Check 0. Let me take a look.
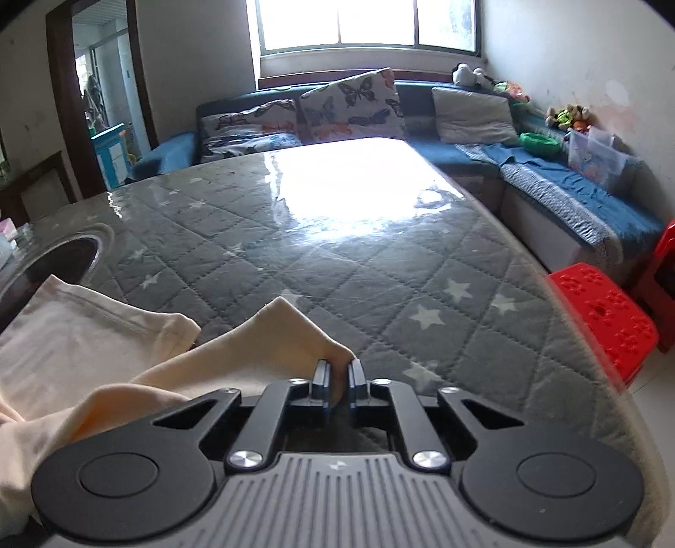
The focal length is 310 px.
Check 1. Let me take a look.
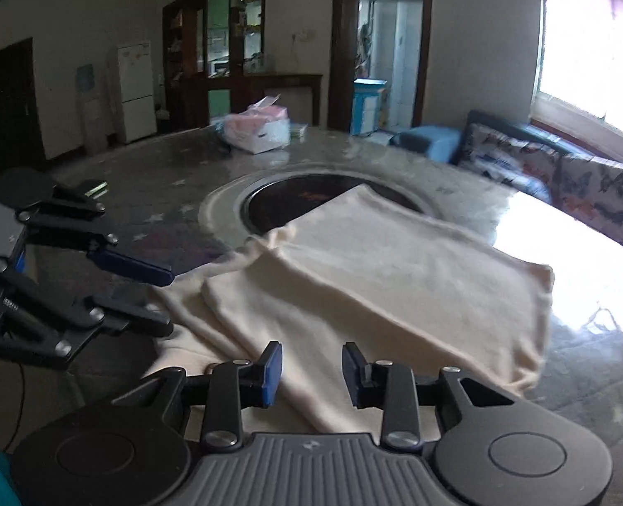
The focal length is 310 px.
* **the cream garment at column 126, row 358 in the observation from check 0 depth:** 0.189m
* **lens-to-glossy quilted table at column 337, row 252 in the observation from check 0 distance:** 0.269m
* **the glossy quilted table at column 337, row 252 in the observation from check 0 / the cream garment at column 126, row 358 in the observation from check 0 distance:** 0.193m
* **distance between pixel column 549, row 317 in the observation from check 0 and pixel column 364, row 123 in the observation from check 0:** 1.832m
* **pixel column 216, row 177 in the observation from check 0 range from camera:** 0.466m
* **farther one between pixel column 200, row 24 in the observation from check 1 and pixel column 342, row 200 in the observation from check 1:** Pixel column 200, row 24 in the observation from check 1
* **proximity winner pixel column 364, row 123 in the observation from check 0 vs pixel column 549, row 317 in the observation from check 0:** Pixel column 549, row 317 in the observation from check 0
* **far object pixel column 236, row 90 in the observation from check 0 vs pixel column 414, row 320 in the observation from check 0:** Pixel column 236, row 90 in the observation from check 0
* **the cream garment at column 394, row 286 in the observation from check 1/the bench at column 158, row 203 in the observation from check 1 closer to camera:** The cream garment
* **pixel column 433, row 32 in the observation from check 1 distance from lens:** 1.645m
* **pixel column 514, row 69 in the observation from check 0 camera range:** 1.795m
